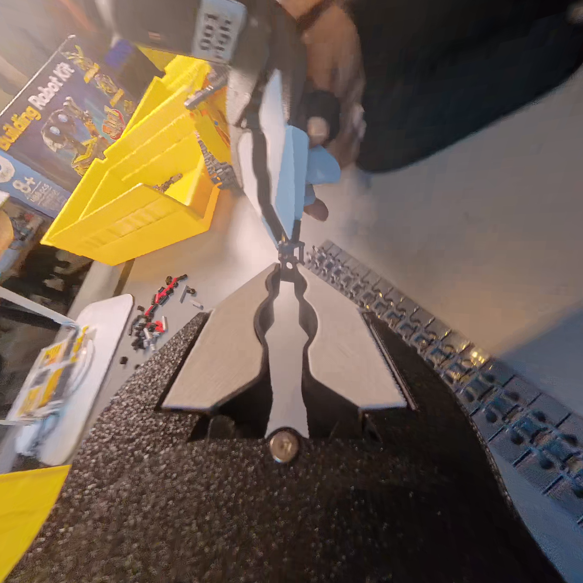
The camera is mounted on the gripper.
Of the point at (178, 367) and the point at (222, 461), the one in front from the camera's view is the point at (222, 461).
Along the camera's viewing axis, the point at (176, 87) is 54.5cm out.
The range from the camera to the point at (514, 308) is 14.8cm.
From the viewpoint of this photo, the point at (223, 197) is 38.0cm away.
From the camera's viewpoint, the farther of the point at (37, 47) and the point at (334, 65) is the point at (37, 47).
Measured point to point, the point at (176, 87) and the point at (178, 367) are 70.7cm apart.
Taking depth into account, the point at (37, 47) and the point at (222, 461) are 76.6cm apart.
